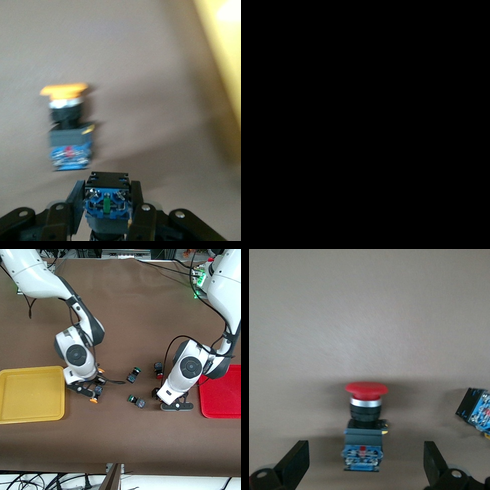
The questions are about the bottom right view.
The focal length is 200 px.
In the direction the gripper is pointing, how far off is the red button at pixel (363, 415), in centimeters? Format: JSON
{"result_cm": 0.9}
